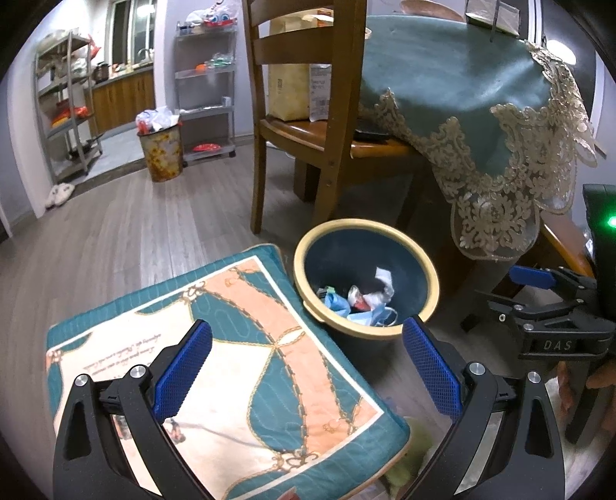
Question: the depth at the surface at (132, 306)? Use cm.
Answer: The z-distance from the camera to the surface at (132, 306) is 31.3 cm.

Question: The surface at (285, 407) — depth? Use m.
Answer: Seen from the camera, the surface at (285, 407) lies at a depth of 0.250 m.

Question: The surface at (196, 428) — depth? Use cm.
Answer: The z-distance from the camera to the surface at (196, 428) is 21.1 cm.

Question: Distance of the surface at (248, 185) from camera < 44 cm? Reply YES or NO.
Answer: NO

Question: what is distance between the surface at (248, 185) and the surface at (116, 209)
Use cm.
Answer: The distance from the surface at (248, 185) to the surface at (116, 209) is 69.7 cm.

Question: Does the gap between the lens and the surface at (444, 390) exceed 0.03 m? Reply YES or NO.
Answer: YES

